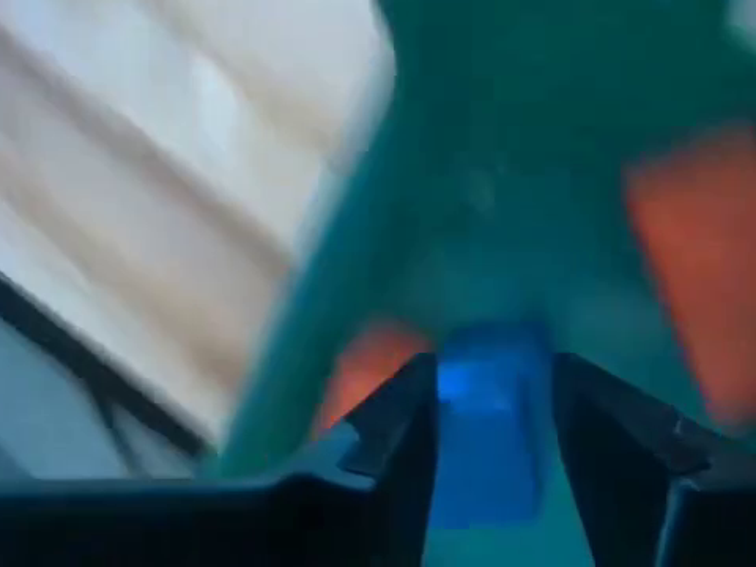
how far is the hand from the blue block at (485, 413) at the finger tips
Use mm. 10
